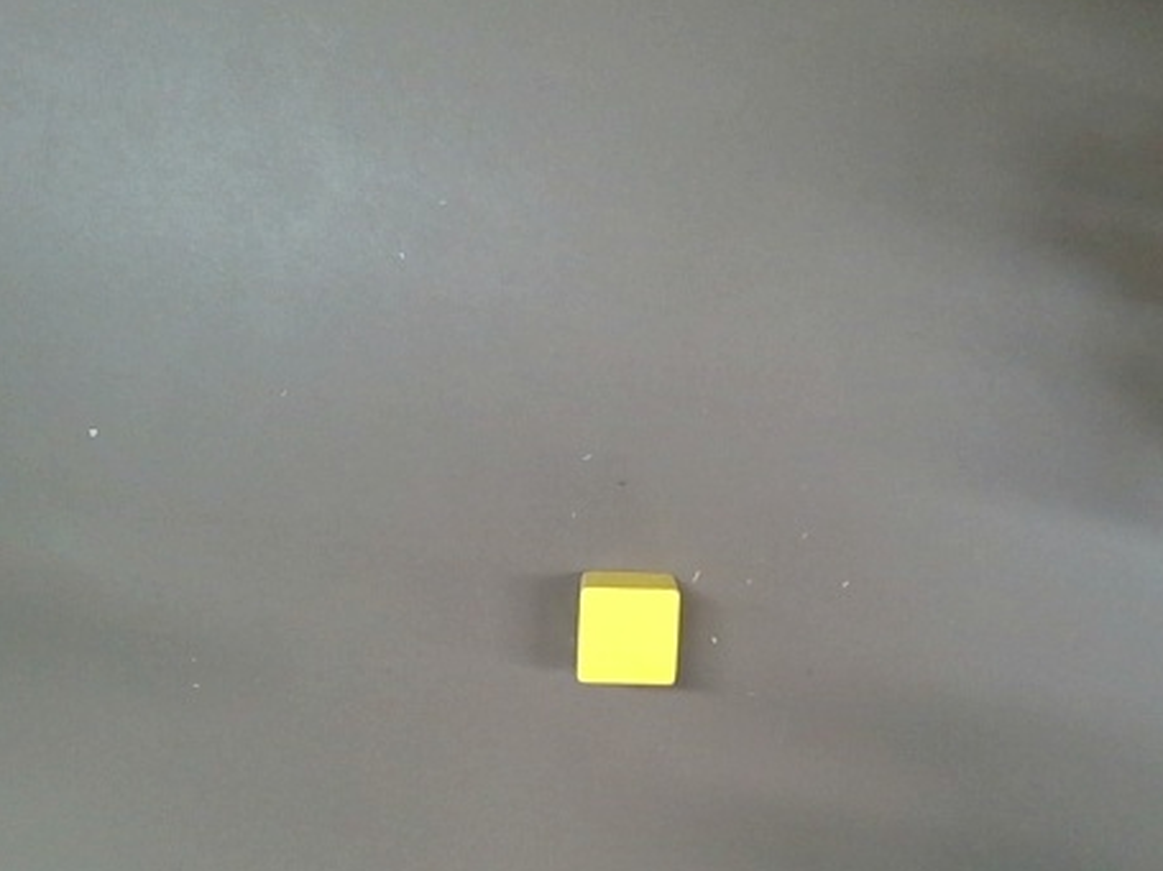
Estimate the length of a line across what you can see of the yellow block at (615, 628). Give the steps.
True size ≈ 5.2 cm
Edge pixels: (576, 628), (681, 628)
Size in the image = 681 - 576 = 105 px
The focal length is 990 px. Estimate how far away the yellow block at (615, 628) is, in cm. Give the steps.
Distance from the camera = focal length × true size / size in the image = 990 × 5.2 / 105 = 49.0 cm
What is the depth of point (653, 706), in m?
0.553
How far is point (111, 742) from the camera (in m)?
0.557
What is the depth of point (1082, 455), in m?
0.530
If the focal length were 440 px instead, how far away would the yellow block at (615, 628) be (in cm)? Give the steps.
Distance from the camera = focal length × true size / size in the image = 440 × 5.2 / 105 = 21.8 cm
